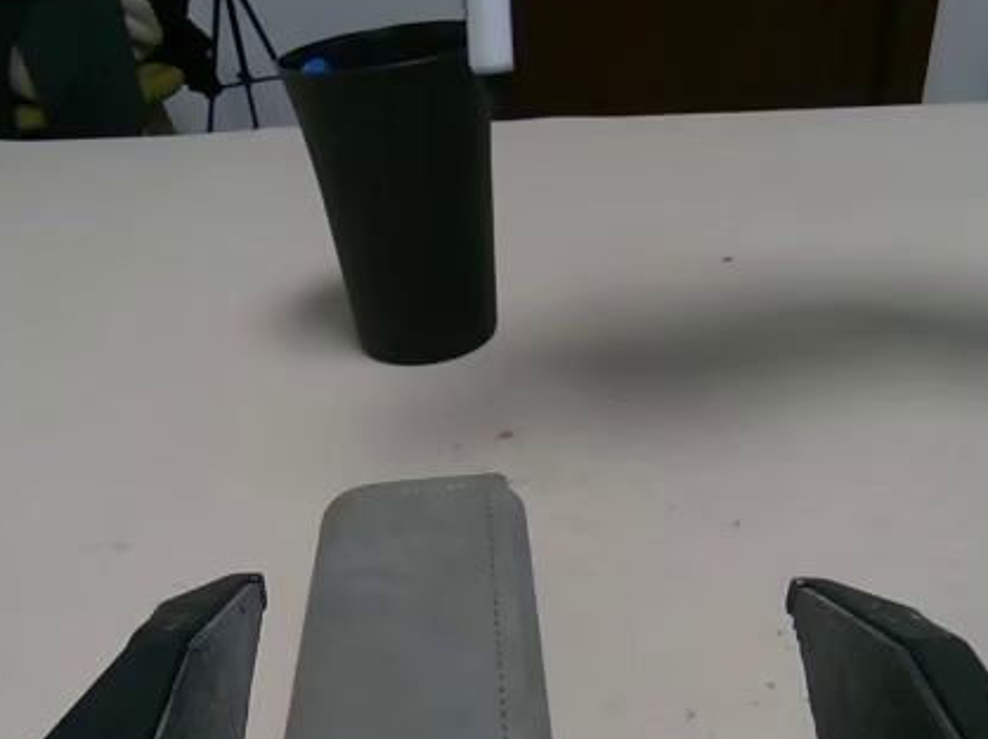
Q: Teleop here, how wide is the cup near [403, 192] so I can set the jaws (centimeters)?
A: 6.2 cm
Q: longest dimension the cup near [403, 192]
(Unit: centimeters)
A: 13.5 cm
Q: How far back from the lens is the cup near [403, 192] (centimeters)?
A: 32.8 cm
